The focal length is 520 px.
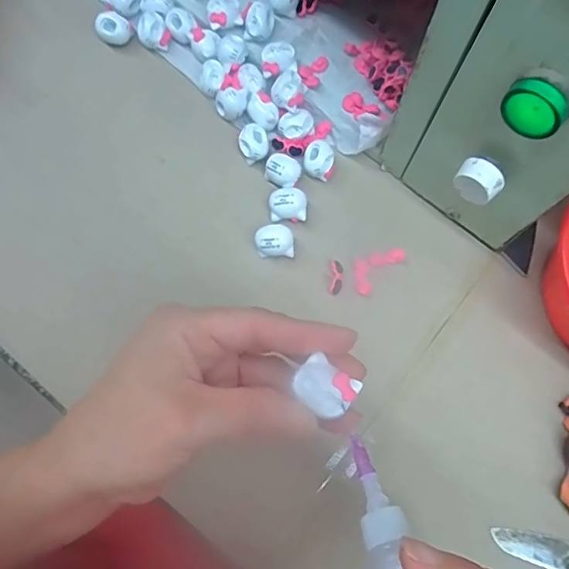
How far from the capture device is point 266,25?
1.241 ft

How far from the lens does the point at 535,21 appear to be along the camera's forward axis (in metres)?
0.215

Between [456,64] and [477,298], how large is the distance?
158mm

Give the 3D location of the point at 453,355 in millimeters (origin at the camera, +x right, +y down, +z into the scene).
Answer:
(113, 47, 349)

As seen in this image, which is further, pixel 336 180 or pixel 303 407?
pixel 336 180

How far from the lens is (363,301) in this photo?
1.170 ft

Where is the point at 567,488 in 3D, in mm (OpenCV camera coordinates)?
(174, 126, 321)

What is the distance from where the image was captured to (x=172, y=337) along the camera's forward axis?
21.8cm

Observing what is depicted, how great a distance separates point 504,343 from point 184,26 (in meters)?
0.323

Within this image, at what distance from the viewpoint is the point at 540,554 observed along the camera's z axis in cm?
31.9

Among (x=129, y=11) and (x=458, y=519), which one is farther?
(x=129, y=11)

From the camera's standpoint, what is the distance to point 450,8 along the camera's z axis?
238 millimetres

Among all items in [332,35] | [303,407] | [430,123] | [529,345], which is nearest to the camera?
[303,407]

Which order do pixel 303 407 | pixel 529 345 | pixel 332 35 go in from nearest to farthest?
pixel 303 407, pixel 529 345, pixel 332 35

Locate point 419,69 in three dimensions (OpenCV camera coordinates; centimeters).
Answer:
(7.2, -11.5, 27.9)

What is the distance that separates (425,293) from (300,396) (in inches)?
6.73

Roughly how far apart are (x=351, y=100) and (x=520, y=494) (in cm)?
28.6

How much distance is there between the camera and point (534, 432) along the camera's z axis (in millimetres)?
337

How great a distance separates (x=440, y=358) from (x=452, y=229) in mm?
90

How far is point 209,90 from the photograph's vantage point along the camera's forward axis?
14.93 inches

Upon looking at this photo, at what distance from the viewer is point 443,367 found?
347 mm

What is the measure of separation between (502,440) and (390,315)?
10.6 centimetres
